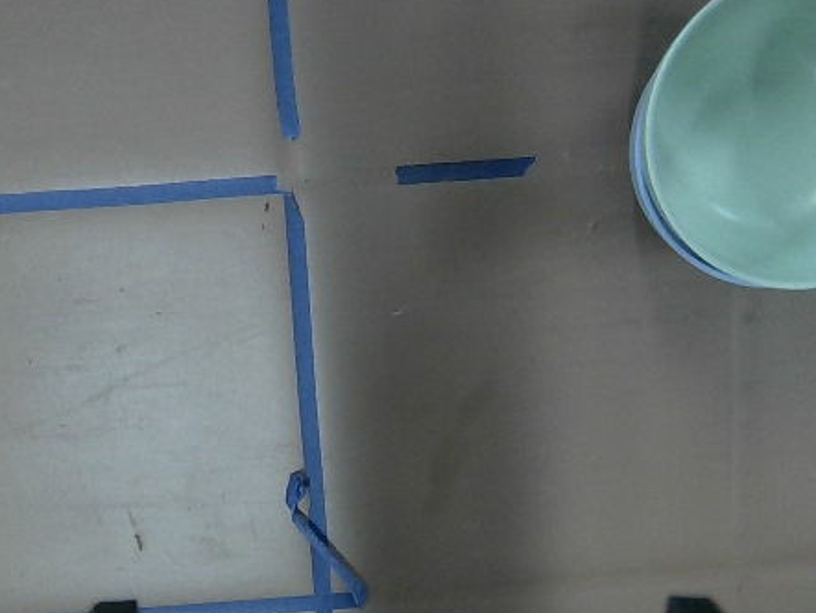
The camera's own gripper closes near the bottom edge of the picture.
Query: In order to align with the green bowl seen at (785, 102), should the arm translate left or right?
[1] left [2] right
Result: 2
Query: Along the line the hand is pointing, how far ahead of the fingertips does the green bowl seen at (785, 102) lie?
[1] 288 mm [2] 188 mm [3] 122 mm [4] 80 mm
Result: 1
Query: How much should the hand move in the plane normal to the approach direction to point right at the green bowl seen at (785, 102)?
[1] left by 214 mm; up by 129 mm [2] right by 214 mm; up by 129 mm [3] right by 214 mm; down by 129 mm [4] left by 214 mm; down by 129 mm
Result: 2
